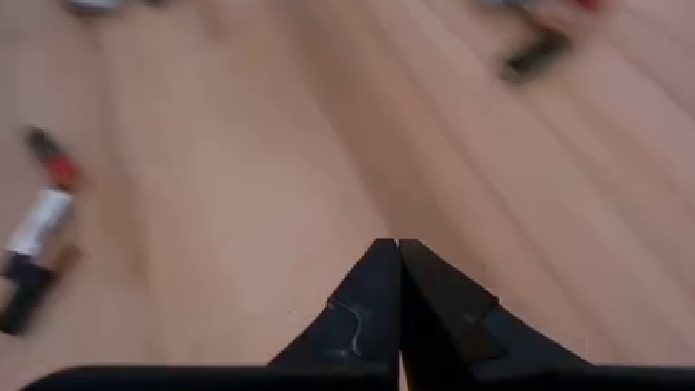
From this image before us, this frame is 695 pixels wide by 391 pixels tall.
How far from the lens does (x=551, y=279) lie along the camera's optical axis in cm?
20.0

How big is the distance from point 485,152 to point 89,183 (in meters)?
0.21

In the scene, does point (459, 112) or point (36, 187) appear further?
point (36, 187)

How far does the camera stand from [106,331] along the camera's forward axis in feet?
0.75

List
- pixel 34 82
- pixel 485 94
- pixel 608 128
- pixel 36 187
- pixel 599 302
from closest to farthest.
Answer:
pixel 599 302
pixel 608 128
pixel 485 94
pixel 36 187
pixel 34 82

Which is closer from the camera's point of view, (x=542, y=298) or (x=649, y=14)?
(x=542, y=298)

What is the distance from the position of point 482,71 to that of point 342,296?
21.1cm

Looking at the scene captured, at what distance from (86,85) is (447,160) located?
0.788 feet

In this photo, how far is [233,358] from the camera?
211 mm

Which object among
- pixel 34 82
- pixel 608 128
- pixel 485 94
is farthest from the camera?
pixel 34 82

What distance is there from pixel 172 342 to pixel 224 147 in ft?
0.34

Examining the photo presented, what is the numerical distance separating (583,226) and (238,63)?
0.690 feet

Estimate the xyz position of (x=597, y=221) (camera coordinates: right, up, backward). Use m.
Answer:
(0.104, -0.011, -0.207)

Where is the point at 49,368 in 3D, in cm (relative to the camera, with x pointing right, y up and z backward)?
(-13.5, -7.9, -22.6)

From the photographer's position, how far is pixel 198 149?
273 mm

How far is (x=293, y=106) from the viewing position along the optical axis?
27.4 cm

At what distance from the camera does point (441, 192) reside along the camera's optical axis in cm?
22.9

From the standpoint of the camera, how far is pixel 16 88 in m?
0.34

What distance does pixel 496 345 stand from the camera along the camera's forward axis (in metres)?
0.06

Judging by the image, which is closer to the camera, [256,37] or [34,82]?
[256,37]

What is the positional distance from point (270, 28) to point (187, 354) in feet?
0.65

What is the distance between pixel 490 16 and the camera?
0.28 meters

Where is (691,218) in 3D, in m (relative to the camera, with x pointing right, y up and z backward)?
(0.138, -0.009, -0.200)
